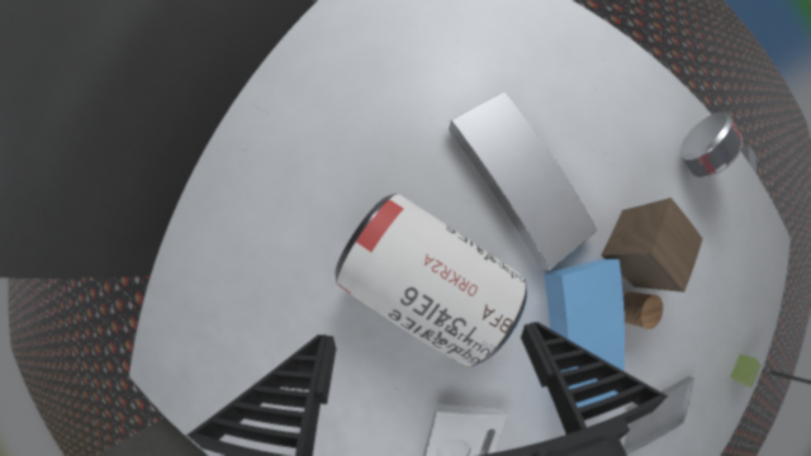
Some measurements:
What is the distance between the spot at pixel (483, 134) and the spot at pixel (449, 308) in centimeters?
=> 14.0 centimetres
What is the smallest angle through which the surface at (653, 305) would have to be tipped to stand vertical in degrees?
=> 89 deg
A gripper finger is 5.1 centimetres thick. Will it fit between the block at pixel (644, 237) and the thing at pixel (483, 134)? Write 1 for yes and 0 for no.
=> 0
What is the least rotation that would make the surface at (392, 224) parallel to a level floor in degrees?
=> 26 deg
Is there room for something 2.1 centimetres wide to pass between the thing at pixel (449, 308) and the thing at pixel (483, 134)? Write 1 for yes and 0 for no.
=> 1
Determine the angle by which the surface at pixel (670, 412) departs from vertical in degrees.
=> 90 deg
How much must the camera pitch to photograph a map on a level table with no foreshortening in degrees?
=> 6 deg
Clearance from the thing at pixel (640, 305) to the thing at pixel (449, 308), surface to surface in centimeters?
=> 12.5 centimetres
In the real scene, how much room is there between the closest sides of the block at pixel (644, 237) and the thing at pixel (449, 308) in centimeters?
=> 9.8 centimetres
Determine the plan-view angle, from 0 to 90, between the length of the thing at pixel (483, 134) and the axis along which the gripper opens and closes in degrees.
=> 60 deg
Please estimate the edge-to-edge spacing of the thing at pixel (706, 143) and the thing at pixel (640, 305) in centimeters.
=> 15.2 centimetres
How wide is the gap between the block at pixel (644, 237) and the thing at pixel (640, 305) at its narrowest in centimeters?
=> 0.5 centimetres
